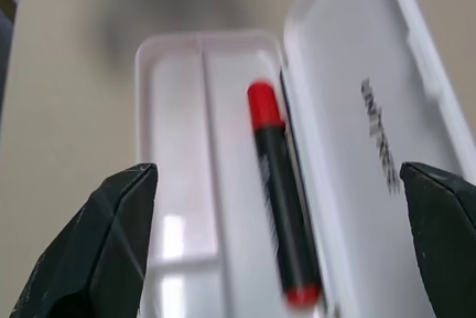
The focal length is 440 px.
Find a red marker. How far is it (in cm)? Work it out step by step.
Pixel: (281, 188)
Opposite edges: (263, 81), (305, 307)
Size in pixels = sqrt((305 - 263)^2 + (307 - 81)^2) = 230 px
Physical size: about 12.1 cm
Depth = focal length * physical size / size in pixels = 440 * 12.1 / 230 = 23.1 cm
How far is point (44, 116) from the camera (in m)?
0.24
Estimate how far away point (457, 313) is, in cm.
9.1
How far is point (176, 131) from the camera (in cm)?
23.9
